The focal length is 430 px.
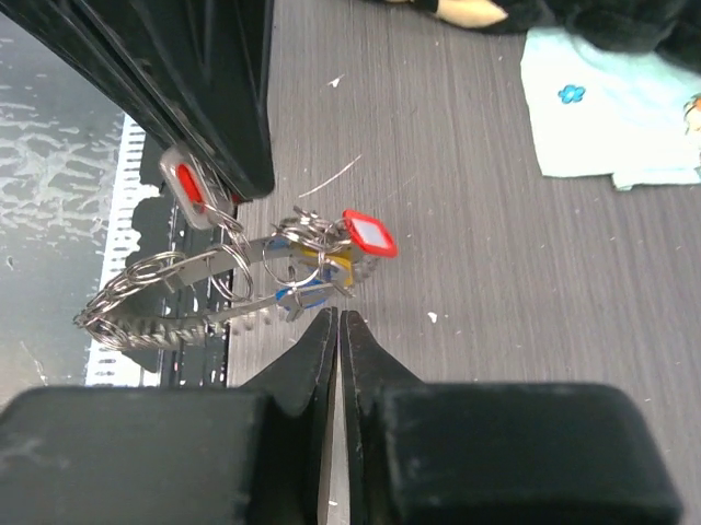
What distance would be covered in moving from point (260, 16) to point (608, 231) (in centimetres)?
41.3

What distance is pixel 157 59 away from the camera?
0.336 feet

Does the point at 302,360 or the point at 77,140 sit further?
the point at 77,140

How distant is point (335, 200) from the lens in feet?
1.440

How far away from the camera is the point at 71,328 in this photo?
1.331 feet

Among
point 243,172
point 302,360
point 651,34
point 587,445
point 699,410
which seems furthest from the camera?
point 651,34

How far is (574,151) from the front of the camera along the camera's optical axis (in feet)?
1.456

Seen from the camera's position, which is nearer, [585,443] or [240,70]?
[585,443]

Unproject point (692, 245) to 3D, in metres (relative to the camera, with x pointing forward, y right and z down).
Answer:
(0.418, 0.342, -0.022)

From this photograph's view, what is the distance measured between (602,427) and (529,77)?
526 millimetres

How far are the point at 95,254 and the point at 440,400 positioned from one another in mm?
468

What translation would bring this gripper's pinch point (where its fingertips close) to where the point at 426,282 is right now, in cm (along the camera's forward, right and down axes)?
(26.4, 8.1, -0.3)

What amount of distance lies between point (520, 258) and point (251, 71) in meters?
0.353

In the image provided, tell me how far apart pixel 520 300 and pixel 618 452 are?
404mm

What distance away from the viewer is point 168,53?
0.102 meters

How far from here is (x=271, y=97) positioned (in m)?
0.475

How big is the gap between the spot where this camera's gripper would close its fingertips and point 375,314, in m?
0.260

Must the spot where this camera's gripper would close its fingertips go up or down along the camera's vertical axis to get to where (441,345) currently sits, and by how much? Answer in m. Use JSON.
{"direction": "down", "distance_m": 0.054}

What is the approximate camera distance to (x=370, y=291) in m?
0.412

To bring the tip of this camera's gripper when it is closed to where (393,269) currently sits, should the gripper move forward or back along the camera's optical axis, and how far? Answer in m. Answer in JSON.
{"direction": "forward", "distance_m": 0.268}

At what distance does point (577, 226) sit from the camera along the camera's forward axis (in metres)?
0.426

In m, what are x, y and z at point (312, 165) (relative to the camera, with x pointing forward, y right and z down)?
(0.451, -0.033, -0.107)

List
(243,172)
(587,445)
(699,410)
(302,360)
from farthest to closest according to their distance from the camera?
1. (699,410)
2. (243,172)
3. (302,360)
4. (587,445)

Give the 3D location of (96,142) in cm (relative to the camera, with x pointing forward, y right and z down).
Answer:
(46.0, -26.7, -13.5)

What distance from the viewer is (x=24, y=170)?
0.452 metres

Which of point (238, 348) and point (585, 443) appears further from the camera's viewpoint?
point (238, 348)

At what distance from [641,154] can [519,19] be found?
0.196 meters
